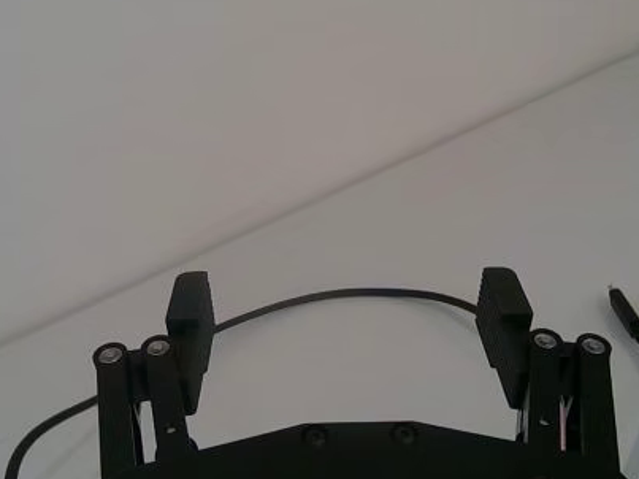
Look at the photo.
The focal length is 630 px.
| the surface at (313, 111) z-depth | 0.499 meters |
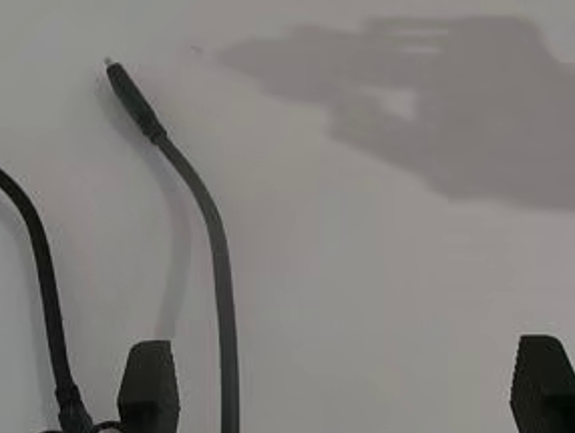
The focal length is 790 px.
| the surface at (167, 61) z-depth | 0.314 meters |
